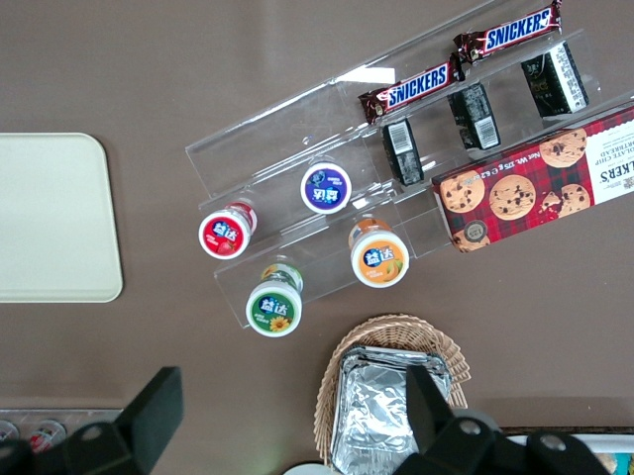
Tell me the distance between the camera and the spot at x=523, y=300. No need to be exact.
24 inches

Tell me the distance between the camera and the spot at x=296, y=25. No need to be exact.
21 inches

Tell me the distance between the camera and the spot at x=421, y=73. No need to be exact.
18 inches

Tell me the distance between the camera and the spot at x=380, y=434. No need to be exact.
22 inches

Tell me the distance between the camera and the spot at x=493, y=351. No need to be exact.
25 inches

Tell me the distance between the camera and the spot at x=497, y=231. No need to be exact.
16 inches

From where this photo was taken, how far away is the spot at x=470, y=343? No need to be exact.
25 inches

